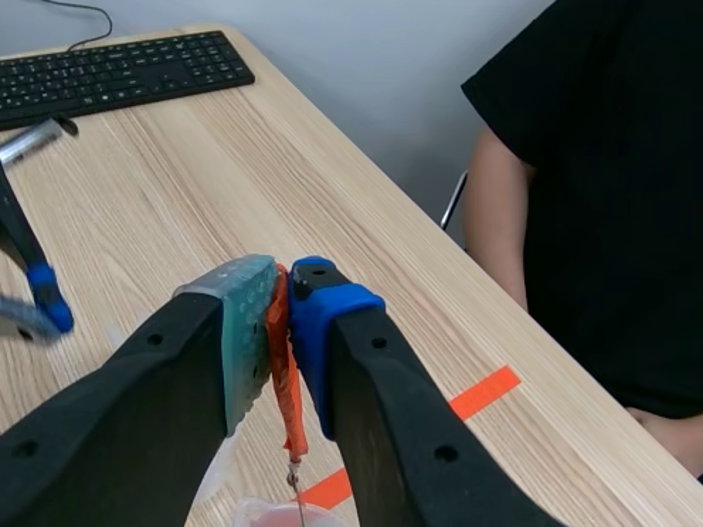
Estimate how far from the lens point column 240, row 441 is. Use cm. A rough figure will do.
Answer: approximately 42 centimeters
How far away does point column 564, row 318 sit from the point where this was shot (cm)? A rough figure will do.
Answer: approximately 67 centimeters
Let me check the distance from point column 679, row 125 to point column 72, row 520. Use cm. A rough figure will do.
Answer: approximately 64 centimeters
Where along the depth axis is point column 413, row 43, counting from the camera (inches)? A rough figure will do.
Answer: approximately 33 inches
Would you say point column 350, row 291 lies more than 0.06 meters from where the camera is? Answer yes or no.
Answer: yes
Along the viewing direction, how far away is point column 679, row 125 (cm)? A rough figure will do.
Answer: approximately 56 centimeters
